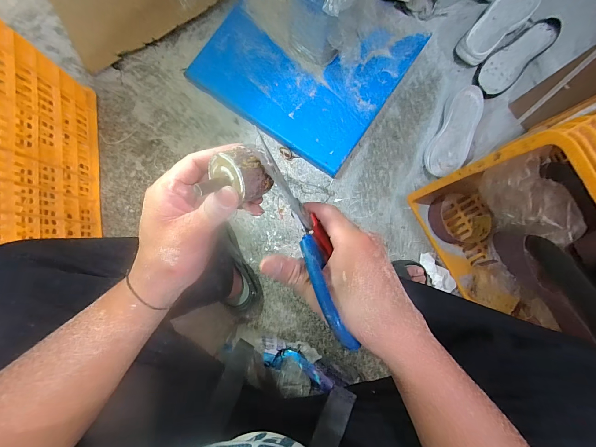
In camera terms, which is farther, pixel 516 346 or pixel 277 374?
pixel 277 374

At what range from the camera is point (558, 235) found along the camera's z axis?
2.196 feet

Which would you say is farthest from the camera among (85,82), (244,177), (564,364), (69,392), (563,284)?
(85,82)

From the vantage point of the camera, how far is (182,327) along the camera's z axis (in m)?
0.740

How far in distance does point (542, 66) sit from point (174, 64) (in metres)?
1.048

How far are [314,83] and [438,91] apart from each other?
1.210ft

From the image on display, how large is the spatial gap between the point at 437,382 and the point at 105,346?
10.53 inches

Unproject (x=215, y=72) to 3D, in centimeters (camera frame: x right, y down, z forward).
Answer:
(-22.3, -41.0, 77.3)

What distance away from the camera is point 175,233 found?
0.715ft

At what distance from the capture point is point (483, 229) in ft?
2.418

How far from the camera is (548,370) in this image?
322 millimetres

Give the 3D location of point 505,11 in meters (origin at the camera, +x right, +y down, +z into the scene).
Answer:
(0.568, -0.580, 0.776)

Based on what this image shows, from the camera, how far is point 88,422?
0.853 feet

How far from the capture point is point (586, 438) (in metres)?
0.289

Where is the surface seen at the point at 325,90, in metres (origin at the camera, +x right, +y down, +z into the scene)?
(0.076, -0.361, 0.769)

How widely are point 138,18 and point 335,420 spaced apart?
106.8 centimetres

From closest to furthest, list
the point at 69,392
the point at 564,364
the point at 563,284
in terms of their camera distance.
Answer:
1. the point at 69,392
2. the point at 564,364
3. the point at 563,284

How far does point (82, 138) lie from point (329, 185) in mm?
693

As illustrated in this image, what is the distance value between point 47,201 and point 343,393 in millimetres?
708

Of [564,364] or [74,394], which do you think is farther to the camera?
[564,364]

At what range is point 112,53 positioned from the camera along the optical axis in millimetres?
802

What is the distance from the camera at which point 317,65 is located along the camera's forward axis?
2.510 feet

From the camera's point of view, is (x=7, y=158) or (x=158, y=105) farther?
(x=158, y=105)
